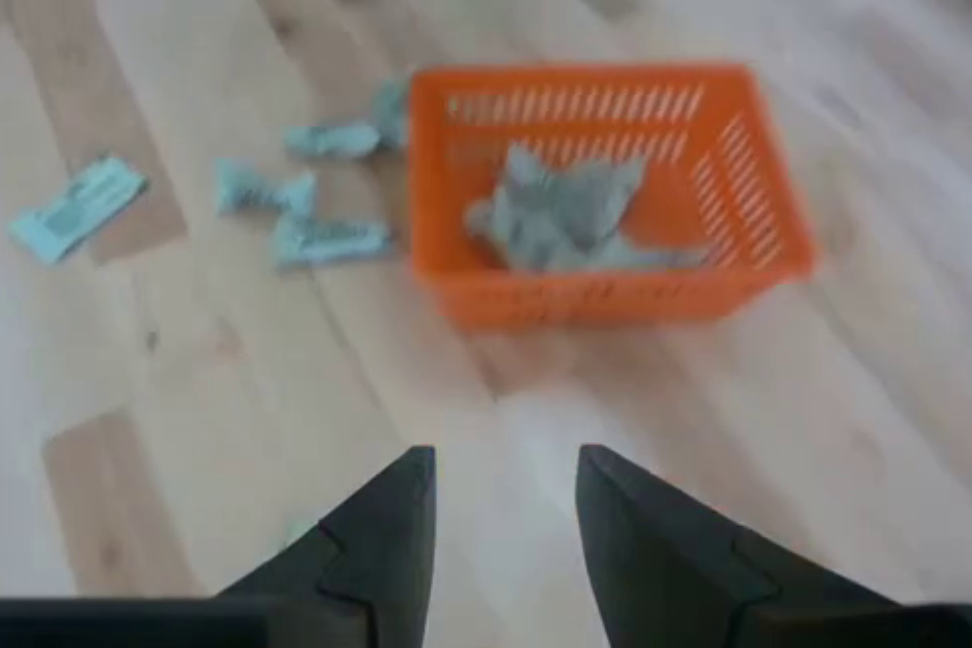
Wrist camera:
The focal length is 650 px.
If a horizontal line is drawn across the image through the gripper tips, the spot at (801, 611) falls below it.
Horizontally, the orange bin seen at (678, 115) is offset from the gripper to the right.
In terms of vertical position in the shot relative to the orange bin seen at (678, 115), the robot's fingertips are further down.
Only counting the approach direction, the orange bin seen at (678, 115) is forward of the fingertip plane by 23 cm.
